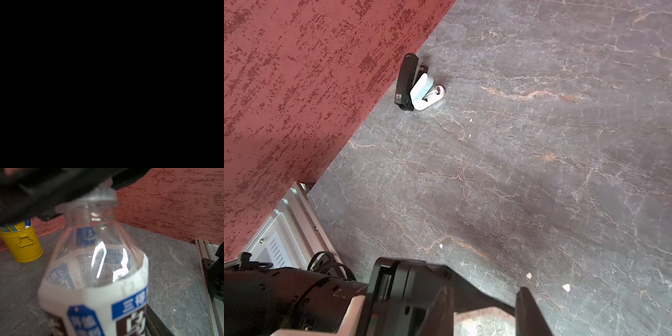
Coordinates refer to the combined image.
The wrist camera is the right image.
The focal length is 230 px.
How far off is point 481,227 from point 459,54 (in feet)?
1.11

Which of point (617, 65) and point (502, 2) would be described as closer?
point (617, 65)

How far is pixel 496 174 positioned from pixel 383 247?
234 millimetres

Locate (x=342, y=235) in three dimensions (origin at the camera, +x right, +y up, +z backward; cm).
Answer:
(-20.0, -12.2, -48.0)

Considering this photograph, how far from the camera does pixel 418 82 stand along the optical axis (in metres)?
0.45

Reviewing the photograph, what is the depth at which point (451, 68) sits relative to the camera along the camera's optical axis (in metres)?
0.48

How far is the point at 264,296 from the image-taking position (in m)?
0.18

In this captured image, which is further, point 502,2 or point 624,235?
point 502,2

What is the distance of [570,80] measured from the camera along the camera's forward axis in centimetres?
35.0

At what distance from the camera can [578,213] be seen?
0.29m

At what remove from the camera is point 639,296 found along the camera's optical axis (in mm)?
230

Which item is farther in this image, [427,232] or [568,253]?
[427,232]

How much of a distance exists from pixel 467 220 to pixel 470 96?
0.22 m

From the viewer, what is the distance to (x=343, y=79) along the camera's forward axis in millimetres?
547

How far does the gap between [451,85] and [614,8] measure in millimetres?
311

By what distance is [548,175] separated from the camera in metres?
0.32

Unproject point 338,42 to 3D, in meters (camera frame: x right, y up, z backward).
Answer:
(-0.213, 0.235, -0.505)
